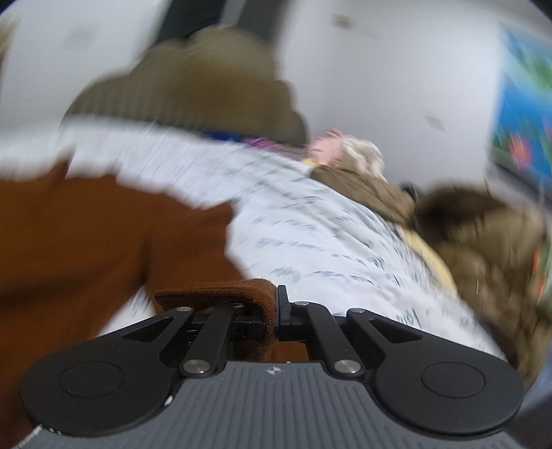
[request] Of the point at (386, 204) and the point at (174, 91), which sits deeper in the scene? Answer in a sentence.
[reply] I think the point at (174, 91).
[request] The sweater at (85, 241) — depth? Tell me briefly.
[reply] Close to 8.2 inches.
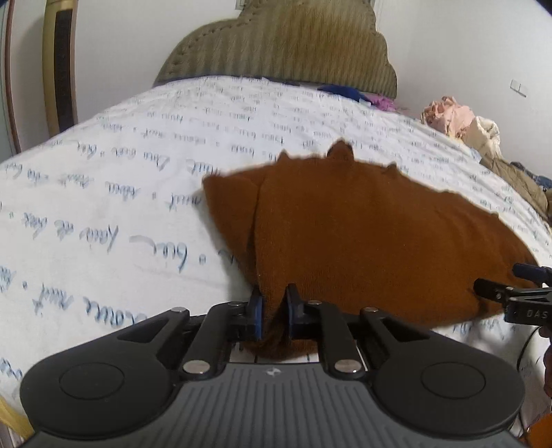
[request] Of the point at (334, 34) and the brown cloth at (362, 234), which sits deeper in the scene? Answer in a sentence.
[reply] I think the point at (334, 34).
[request] The point at (430, 311) — depth? Tell me briefly.
[reply] Close to 6.6 inches.
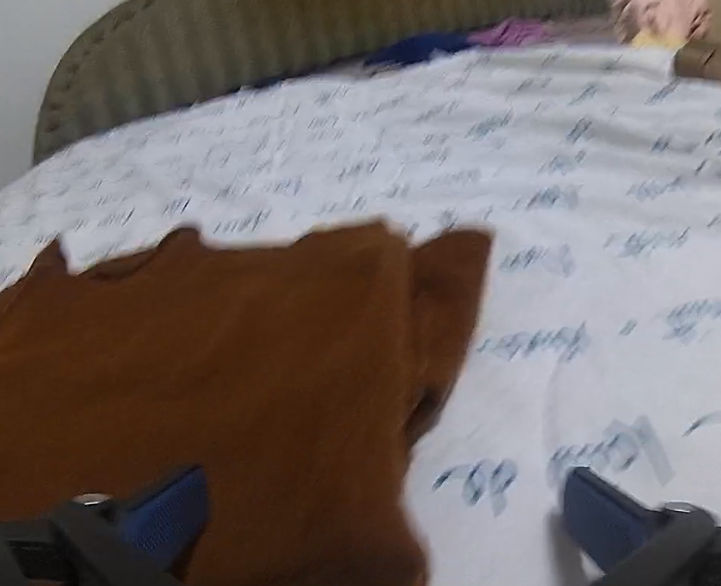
[request] Of the point at (375, 92) and the bed sheet at (664, 252), which sits deeper in the scene? Answer in a sentence.
[reply] I think the point at (375, 92).
[request] The point at (640, 517) — depth? Tell me briefly.
[reply] Close to 3.5 inches.
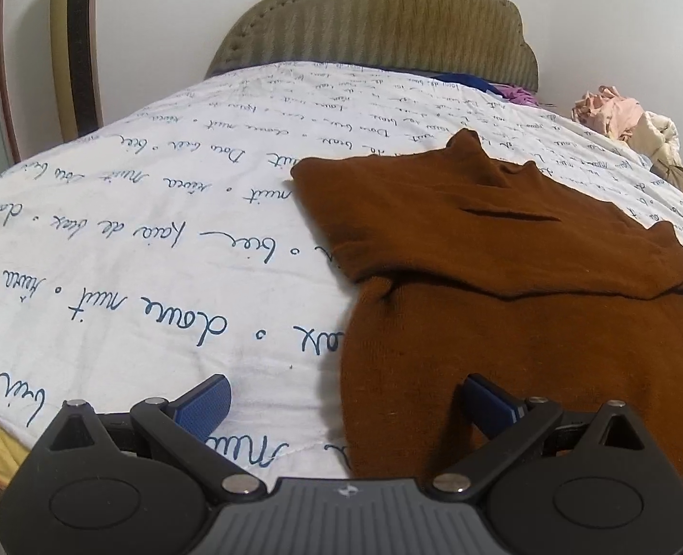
[request] Of the point at (483, 97) and the headboard at (375, 25), which sits deeper in the scene? Answer in a sentence.
[reply] I think the headboard at (375, 25).
[request] The point at (480, 33) — depth? Tell me briefly.
[reply] Close to 58.9 inches.
